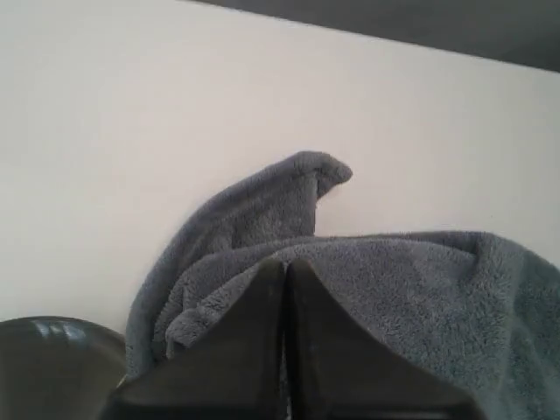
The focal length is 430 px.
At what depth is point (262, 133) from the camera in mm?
385

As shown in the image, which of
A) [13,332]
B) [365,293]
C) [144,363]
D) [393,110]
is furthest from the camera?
[393,110]

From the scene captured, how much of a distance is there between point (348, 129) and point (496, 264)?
168 millimetres

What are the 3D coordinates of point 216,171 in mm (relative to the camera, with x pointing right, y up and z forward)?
(-54, 18, 372)

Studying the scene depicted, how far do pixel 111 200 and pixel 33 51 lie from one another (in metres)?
0.203

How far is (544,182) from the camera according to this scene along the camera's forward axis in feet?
1.141

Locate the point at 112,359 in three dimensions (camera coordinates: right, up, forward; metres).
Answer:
(-0.118, -0.118, 0.307)

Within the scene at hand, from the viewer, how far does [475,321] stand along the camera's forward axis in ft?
0.758

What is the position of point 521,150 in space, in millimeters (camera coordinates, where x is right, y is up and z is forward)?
(200, 34, 360)

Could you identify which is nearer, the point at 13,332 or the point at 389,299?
the point at 389,299

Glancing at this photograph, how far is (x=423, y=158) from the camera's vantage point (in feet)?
1.189

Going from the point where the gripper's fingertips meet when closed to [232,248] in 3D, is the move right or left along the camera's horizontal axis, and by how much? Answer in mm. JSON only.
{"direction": "left", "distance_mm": 37}

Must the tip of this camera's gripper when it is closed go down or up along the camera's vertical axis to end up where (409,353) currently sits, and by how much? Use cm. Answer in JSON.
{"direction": "down", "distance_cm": 4.3}

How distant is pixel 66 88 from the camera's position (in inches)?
16.64

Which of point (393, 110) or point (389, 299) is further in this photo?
point (393, 110)

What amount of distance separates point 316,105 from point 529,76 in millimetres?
193

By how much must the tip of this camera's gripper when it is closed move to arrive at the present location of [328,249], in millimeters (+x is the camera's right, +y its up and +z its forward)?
(26, 1, 124)

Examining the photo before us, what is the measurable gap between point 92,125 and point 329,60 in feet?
0.755

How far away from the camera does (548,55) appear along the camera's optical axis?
0.689 metres

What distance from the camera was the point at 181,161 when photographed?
37.9 centimetres

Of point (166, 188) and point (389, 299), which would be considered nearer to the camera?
point (389, 299)

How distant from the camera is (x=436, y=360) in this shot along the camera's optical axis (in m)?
0.208

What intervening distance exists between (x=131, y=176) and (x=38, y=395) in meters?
0.176

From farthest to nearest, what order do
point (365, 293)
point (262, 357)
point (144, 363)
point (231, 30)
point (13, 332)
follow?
point (231, 30)
point (13, 332)
point (144, 363)
point (365, 293)
point (262, 357)

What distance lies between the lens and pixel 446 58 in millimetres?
405

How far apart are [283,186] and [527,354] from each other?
0.182 m

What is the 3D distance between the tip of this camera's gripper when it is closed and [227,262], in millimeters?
168
